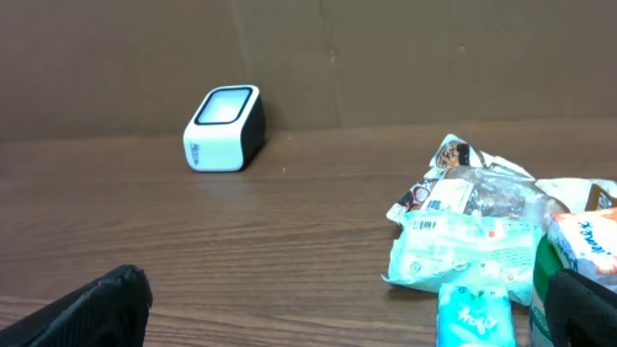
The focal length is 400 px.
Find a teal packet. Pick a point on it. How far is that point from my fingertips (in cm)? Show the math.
Where the fingertips would meet: pixel (355, 287), depth ≈ 9.5 cm
Teal packet: pixel (475, 331), depth ≈ 25.6 cm
Ahead = object depth − fingertip depth = 25.6 − 9.5 = 16.1 cm
Right of the fingertips ≈ 7.7 cm
Down from the fingertips ≈ 8.8 cm
Distance = √(ahead² + right² + down²) = √(16.1² + 7.7² + 8.8²) = 19.9 cm
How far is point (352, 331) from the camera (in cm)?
30.0
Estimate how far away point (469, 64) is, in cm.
57.7
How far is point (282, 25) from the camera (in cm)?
60.6
